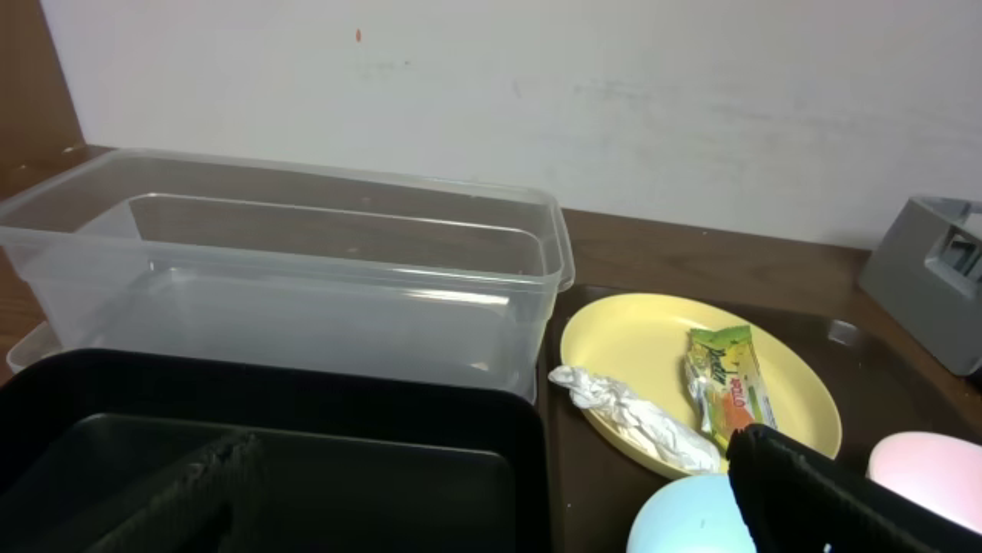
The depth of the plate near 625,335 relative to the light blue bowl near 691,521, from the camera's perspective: farther.
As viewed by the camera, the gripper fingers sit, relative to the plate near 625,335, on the left.
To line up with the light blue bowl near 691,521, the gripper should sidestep right.
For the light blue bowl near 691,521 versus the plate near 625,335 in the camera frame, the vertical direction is down.
